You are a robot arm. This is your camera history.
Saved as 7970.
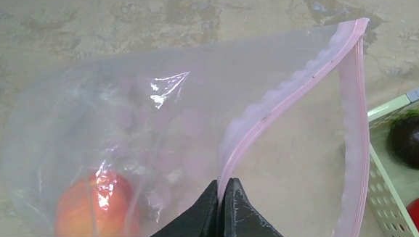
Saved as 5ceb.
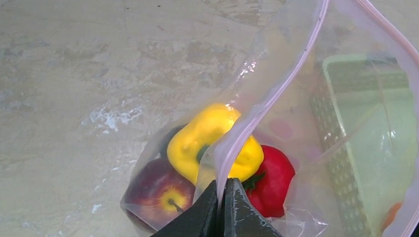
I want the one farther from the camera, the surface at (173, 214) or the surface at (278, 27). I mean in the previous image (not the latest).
The surface at (278, 27)
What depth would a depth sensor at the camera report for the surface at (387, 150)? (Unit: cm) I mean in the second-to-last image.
35.5 centimetres
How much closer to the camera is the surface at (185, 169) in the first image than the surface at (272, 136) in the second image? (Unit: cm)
6.3 centimetres
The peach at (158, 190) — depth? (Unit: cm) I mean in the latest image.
27.5 centimetres
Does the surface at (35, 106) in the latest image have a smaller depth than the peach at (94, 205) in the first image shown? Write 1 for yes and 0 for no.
0
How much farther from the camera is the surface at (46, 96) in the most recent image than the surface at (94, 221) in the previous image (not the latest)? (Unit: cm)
14.5 centimetres
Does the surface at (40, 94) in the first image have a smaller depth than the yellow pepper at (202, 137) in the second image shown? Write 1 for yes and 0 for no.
0
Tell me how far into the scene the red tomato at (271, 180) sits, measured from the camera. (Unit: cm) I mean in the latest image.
28.7 centimetres
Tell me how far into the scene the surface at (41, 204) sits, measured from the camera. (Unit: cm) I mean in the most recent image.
38.3 centimetres
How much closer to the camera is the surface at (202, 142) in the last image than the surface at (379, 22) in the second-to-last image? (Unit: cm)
14.9 centimetres
